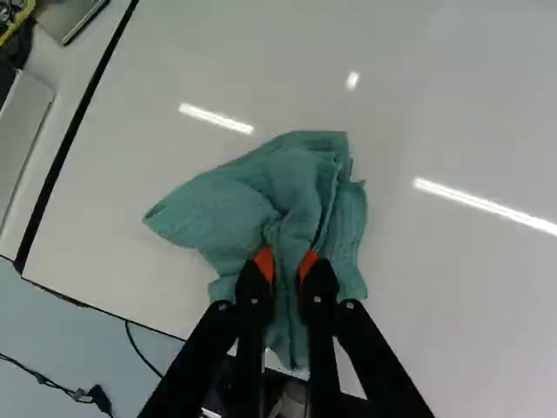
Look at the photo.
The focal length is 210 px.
Q1. Please tell me the depth of the spot at pixel x=516, y=97 as seen from the camera. Use cm. A rough figure will do. Tell me briefly.
A1. That's 22 centimeters.

Q2. how far away is the spot at pixel x=291, y=356 from the camera in this shot
Use cm. A rough figure will do. Tell me briefly.
A2. The camera is 14 centimeters from the spot at pixel x=291, y=356.

Q3. Report the depth value at the spot at pixel x=112, y=100. Use cm. A rough figure will do. Tell me briefly.
A3. 22 centimeters, roughly.

Q4. Depth-wise, which is further back, the spot at pixel x=56, y=386 or the spot at pixel x=425, y=399? Tell me briefly.
A4. The spot at pixel x=56, y=386 is further.

Q5. distance camera the spot at pixel x=427, y=402
Use cm. A rough figure will do. Tell me briefly.
A5. Around 17 centimeters.

